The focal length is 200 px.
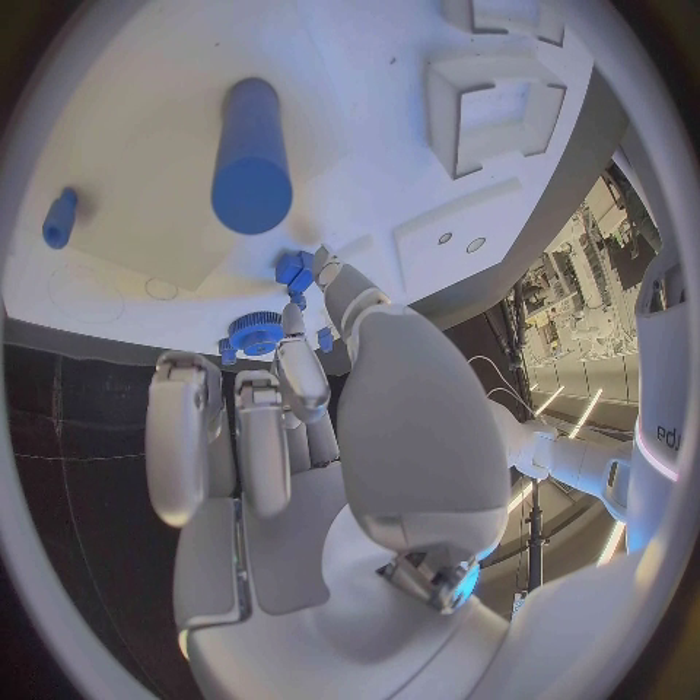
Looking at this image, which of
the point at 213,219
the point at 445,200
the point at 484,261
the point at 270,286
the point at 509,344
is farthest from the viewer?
the point at 509,344

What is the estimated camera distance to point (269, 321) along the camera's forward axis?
0.173m

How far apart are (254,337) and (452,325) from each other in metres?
0.628

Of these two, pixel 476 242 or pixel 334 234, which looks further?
pixel 476 242

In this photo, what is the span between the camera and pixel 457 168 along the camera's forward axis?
0.067m

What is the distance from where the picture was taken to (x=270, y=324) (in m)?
0.175

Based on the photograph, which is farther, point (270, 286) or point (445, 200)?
point (270, 286)

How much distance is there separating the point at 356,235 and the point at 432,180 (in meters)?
0.058

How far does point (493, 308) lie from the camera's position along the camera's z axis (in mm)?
600

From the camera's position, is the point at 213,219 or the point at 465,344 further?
the point at 465,344

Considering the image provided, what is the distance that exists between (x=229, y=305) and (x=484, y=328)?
2.504ft

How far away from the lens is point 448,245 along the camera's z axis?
149 millimetres

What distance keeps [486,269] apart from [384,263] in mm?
202

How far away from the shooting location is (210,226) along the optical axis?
6.9 centimetres

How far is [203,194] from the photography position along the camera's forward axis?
0.054 meters

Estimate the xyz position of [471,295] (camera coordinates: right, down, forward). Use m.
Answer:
(0.259, -0.087, 0.343)

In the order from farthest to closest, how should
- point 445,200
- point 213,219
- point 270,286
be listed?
point 270,286
point 445,200
point 213,219

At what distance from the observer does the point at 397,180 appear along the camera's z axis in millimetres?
93

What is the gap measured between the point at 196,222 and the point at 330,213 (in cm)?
7.1

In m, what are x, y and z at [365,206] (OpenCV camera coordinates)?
(0.013, -0.069, 0.106)

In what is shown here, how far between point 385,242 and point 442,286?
0.484 ft

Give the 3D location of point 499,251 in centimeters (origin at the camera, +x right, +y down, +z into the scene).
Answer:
(19.6, -9.9, 19.0)

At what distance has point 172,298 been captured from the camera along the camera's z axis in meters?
0.107
